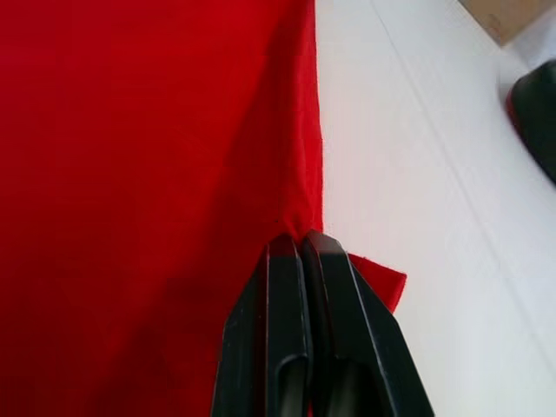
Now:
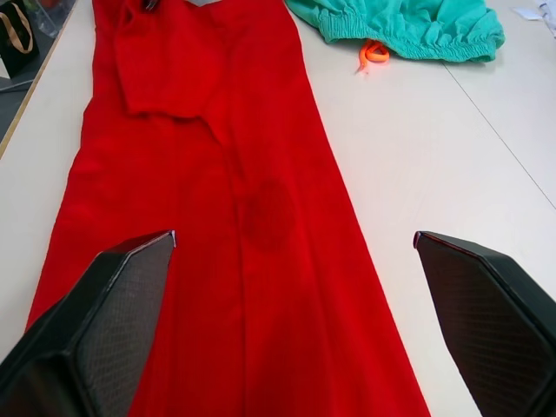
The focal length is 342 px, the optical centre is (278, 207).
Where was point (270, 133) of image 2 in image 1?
out of view
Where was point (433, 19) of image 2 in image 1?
out of view
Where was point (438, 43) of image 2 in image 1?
out of view
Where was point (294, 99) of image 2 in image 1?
out of view
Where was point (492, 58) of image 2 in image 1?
out of view
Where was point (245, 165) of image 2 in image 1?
out of view
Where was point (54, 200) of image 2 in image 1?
out of view
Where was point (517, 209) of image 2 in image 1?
[367, 52]
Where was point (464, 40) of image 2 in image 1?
out of view
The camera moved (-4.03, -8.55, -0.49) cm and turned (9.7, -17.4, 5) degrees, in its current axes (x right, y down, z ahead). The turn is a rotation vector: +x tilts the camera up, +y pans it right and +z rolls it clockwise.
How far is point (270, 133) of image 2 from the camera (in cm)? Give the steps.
In image 1: out of view, so can't triangulate
Depth by eye ~ 23.6 cm
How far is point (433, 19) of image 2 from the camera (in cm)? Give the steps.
In image 1: out of view, so can't triangulate
Depth by eye ~ 46.6 cm
